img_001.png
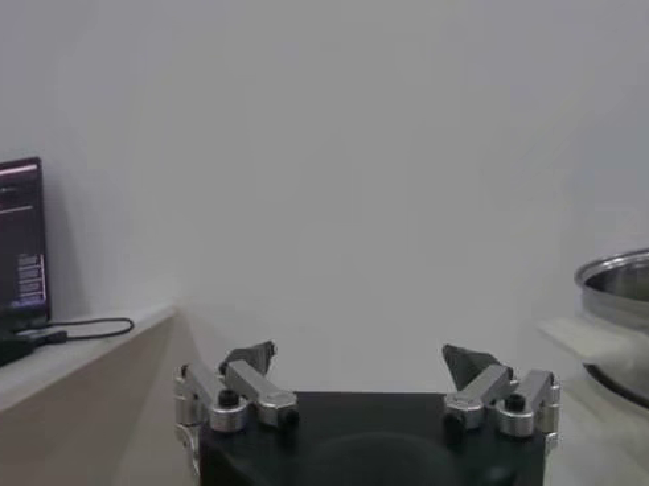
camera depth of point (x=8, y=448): 76.0 cm
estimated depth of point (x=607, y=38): 58.1 cm
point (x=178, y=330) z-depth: 69.8 cm
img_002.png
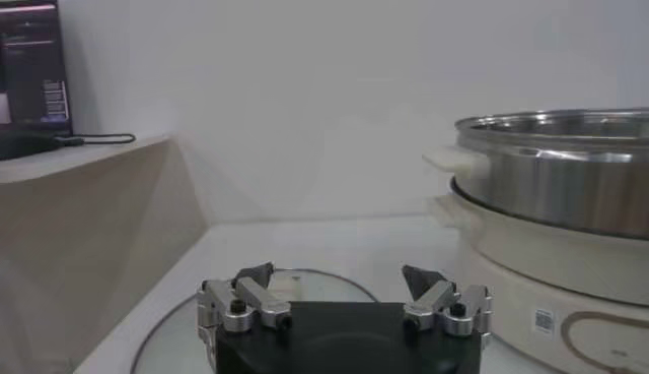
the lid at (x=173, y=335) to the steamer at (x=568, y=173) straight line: 45.1 cm
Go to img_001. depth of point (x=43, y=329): 59.4 cm
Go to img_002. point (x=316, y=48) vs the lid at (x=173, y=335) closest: the lid at (x=173, y=335)
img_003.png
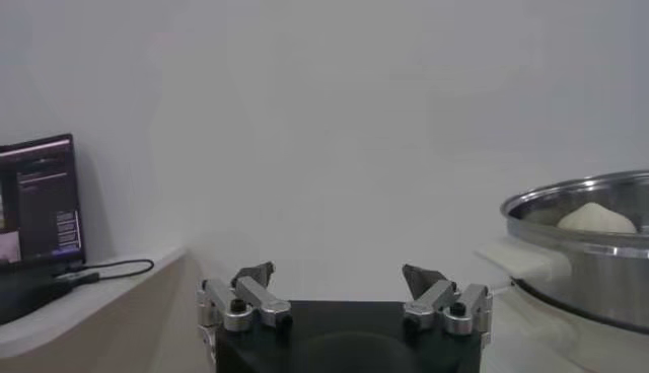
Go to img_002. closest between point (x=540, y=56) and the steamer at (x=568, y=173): the steamer at (x=568, y=173)
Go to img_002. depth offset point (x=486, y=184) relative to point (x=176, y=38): -31.2 cm
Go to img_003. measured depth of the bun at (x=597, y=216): 38.8 cm
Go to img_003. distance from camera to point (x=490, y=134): 61.6 cm
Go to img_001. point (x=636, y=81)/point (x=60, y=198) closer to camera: point (x=636, y=81)
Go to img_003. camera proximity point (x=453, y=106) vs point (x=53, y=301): point (x=53, y=301)
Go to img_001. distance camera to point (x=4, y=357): 46.1 cm
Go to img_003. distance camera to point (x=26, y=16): 63.1 cm
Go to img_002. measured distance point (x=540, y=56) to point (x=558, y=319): 51.0 cm
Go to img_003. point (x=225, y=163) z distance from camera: 64.2 cm
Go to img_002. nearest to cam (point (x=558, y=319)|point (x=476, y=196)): point (x=558, y=319)
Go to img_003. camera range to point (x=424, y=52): 61.0 cm
